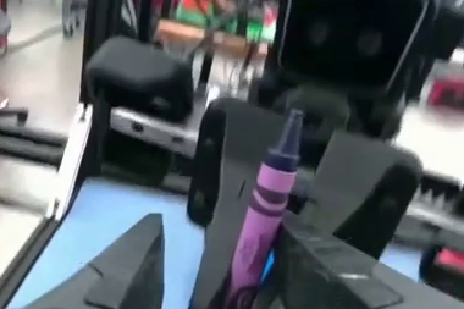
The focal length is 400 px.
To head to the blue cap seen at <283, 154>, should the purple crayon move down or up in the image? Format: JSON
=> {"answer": "up"}
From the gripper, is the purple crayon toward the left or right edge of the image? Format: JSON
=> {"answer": "right"}
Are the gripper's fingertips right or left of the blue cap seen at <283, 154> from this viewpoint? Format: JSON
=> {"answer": "left"}
